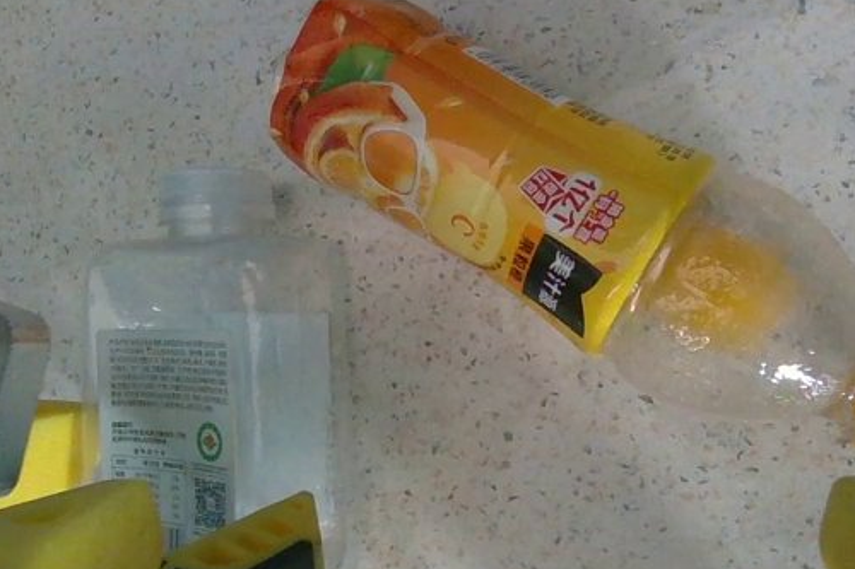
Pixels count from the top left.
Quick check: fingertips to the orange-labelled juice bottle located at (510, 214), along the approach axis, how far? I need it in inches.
3.7
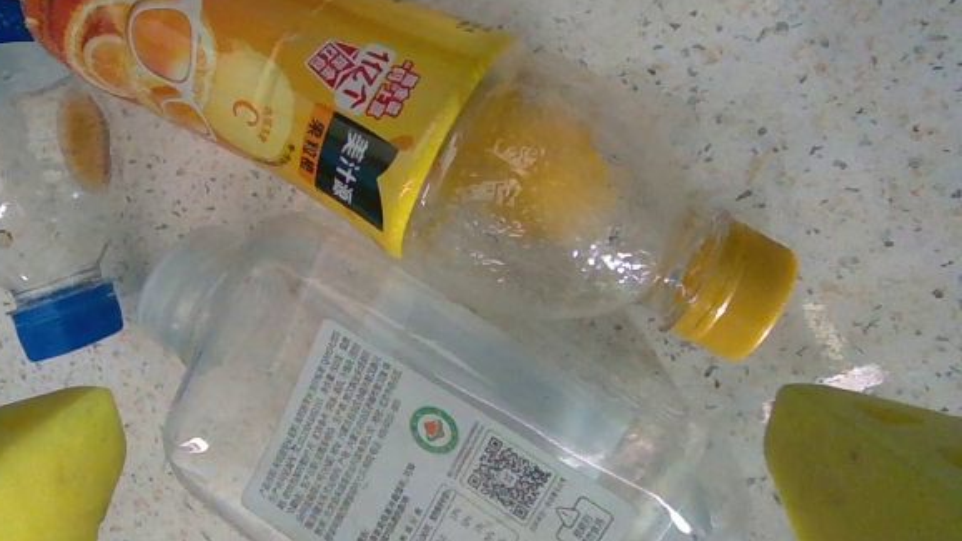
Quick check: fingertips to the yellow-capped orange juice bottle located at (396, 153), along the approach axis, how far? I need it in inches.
2.4
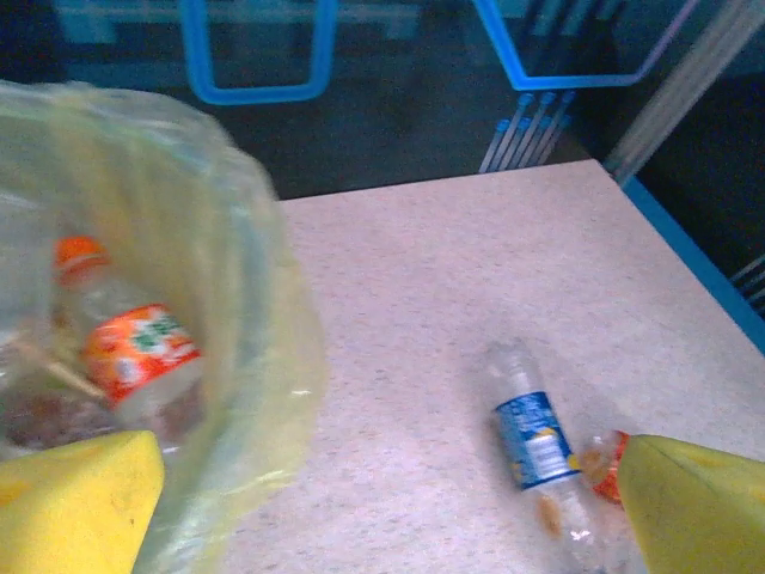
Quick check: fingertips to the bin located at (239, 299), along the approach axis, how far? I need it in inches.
3.6
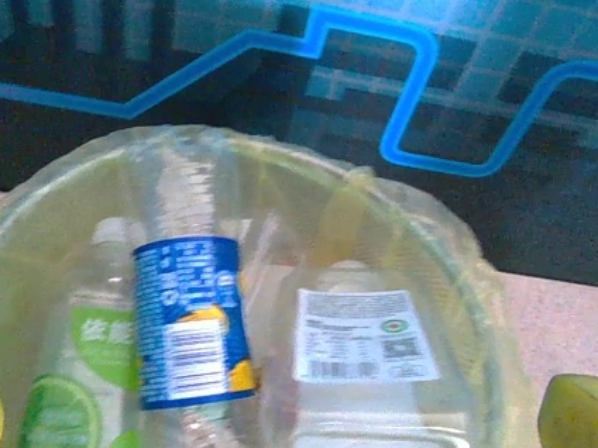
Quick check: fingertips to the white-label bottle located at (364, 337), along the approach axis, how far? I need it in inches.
5.3
